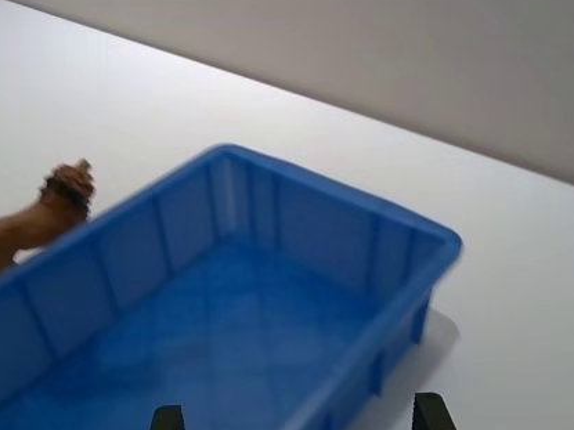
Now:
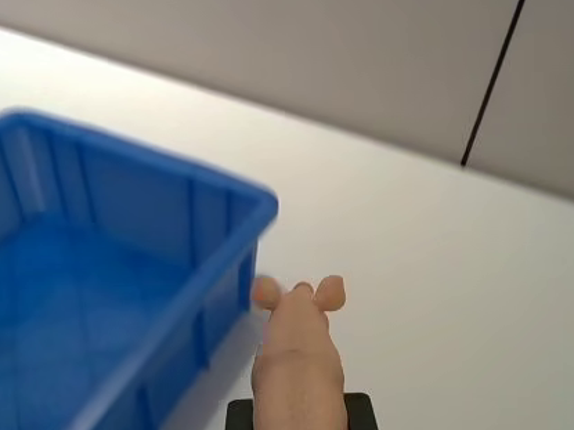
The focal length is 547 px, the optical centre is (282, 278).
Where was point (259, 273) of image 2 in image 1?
[433, 307]
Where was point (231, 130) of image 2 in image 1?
[406, 163]
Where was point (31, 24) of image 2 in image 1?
[226, 58]
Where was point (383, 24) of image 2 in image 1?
out of view
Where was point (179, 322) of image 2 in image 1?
[367, 353]
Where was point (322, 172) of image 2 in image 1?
[498, 209]
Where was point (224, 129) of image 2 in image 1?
[400, 161]
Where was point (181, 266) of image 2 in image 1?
[356, 294]
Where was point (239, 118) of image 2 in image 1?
[415, 150]
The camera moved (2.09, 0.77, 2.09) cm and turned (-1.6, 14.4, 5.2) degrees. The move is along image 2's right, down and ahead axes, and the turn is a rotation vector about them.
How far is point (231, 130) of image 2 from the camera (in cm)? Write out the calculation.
Match in image 1: (406, 163)
Lens distortion: small
Corrected for the turn = (406, 163) rotated by (1.6, -14.4, -5.2) degrees = (256, 145)
Shift in x = 256 - 231 = 25 px
Pixels from centre = 256 - 282 = -26 px
Depth = (focal length · move right - pixels from centre · move ahead) / shift = (547 · 2.09 - (-26) · 2.09) / 25 = (1143.23 - (-54.34)) / 25 = 1197.57 / 25 = 47.9 cm
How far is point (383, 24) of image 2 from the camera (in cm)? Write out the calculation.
Match in image 1: out of view, so can't triangulate
Depth by eye ≈ 43.1 cm
